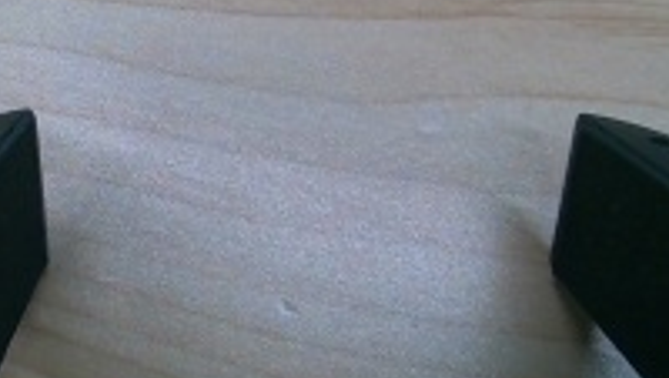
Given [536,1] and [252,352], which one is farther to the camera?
[536,1]

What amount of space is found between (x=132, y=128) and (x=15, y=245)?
35 millimetres

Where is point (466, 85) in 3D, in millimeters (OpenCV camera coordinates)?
(21, -17, 119)

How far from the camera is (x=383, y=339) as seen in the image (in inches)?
4.01

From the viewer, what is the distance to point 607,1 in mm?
128

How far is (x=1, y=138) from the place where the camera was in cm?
7.7

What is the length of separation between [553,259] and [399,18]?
0.045 meters

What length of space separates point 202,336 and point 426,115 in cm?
4.8

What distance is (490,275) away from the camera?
0.107m

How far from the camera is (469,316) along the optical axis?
0.343 feet

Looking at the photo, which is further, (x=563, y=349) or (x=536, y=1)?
(x=536, y=1)

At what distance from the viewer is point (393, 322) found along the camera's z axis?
0.338 feet

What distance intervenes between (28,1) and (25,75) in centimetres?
1.5

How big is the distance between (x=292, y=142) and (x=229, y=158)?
0.010 m

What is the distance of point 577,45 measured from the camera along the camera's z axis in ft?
0.407

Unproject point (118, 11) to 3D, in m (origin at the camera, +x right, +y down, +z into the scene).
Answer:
(-0.036, -0.030, 0.117)

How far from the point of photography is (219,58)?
0.115m

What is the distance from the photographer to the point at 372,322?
10.3 cm

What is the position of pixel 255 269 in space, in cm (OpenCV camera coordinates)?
(-1.1, 1.1, 10.3)

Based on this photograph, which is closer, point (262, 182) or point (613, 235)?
point (613, 235)

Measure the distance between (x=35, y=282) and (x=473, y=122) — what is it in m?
0.069
